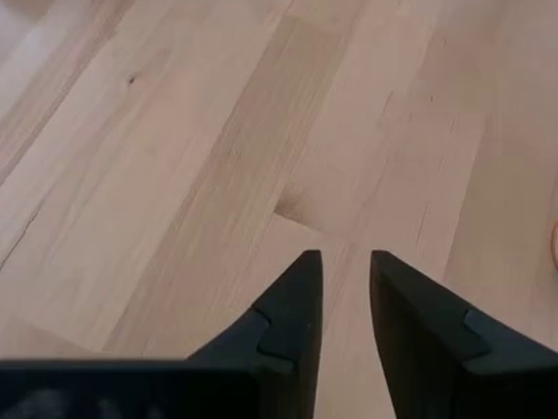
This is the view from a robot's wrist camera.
(1) In the actual world, the surface at x=478, y=326 is how far from the surface at x=522, y=232?
Solution: 0.192 m
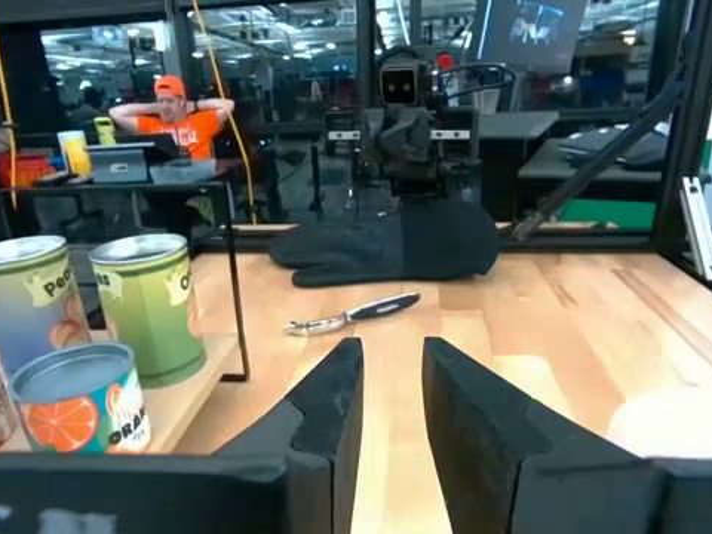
(2) In the actual world, the surface at x=294, y=129 is how far from the surface at x=381, y=63?
Solution: 3.174 m
